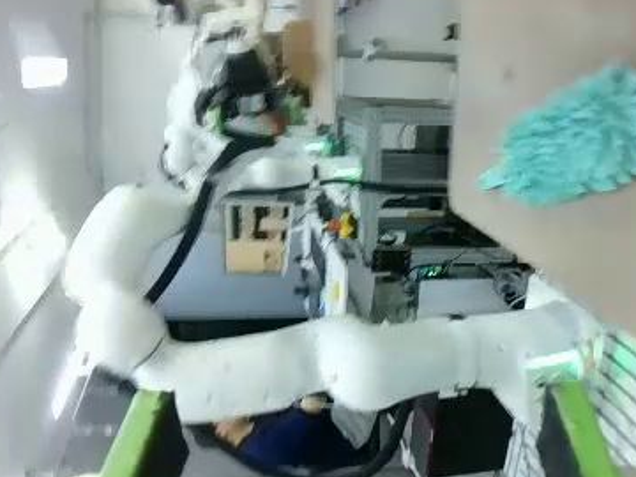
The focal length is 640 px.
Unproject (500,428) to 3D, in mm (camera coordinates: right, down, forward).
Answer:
(703, 741, 2326)

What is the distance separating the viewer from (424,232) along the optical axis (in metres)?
2.660

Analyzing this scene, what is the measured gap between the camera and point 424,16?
357.4 centimetres

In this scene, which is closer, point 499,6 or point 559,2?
point 559,2

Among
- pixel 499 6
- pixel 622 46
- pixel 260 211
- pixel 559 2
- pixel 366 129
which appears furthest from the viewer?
pixel 260 211

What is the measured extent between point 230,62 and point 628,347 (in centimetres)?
66.6

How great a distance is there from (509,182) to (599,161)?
0.633 ft

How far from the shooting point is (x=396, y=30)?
3613mm

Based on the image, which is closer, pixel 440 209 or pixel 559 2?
pixel 559 2

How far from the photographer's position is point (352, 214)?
255.9 centimetres

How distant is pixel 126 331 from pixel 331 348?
30.0 cm

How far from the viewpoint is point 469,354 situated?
2.904 ft

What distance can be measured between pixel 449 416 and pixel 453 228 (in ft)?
2.609

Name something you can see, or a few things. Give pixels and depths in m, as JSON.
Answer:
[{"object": "duster", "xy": [580, 131], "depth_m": 0.579}]

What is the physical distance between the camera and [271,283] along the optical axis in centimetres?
393.5

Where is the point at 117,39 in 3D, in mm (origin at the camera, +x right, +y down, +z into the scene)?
(-1980, -1929, 5823)

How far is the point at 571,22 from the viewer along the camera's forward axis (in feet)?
2.133

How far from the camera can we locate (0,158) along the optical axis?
3753 millimetres
